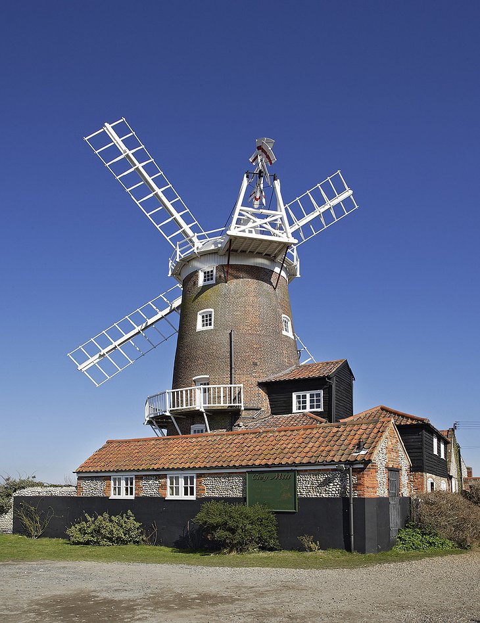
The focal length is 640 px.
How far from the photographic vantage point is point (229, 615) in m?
11.1

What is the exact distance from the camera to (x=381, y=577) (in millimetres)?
15211

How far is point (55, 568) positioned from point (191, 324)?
16.9 metres

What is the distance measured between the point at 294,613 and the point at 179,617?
1.99m

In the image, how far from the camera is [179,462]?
24016mm

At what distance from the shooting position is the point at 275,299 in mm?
33625

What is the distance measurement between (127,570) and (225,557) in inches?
141

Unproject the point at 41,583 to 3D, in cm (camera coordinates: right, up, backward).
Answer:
(-457, -626, -1480)

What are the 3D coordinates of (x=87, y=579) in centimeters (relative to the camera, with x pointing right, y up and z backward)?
(-365, -640, -1538)

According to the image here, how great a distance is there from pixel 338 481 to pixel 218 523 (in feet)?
12.9

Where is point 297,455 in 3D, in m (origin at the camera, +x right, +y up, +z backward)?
(1.89, -4.74, -21.14)

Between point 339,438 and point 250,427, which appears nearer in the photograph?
point 339,438

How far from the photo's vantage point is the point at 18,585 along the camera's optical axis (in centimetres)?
1470

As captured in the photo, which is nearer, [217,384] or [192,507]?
[192,507]

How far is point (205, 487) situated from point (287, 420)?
23.9ft

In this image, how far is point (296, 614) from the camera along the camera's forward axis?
11133 mm

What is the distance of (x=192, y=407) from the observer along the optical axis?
30312 millimetres

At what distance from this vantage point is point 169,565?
18.1m

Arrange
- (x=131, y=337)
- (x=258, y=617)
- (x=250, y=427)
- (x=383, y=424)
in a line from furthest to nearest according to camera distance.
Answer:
(x=131, y=337)
(x=250, y=427)
(x=383, y=424)
(x=258, y=617)

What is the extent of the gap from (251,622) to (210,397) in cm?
2011

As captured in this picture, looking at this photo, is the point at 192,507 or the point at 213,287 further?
the point at 213,287

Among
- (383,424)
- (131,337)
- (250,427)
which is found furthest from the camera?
(131,337)

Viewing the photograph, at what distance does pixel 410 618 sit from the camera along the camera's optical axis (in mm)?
10758
